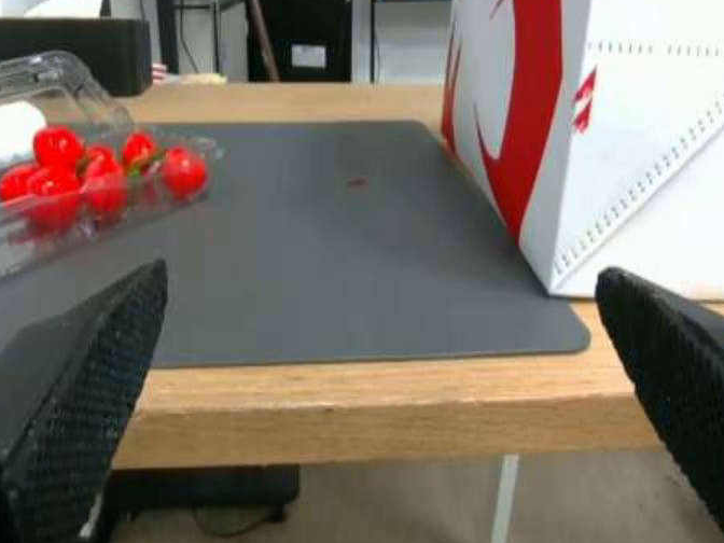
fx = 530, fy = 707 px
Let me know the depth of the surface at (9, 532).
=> 0.07 m
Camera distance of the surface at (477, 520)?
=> 1.24 m
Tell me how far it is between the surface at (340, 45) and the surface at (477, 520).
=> 1.98 m
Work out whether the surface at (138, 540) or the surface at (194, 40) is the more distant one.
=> the surface at (194, 40)
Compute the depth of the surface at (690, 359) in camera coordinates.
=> 0.09 m
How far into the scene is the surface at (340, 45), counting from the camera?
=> 2.68 m
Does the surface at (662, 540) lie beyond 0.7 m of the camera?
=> yep
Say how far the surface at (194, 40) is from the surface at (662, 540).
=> 1.75 m
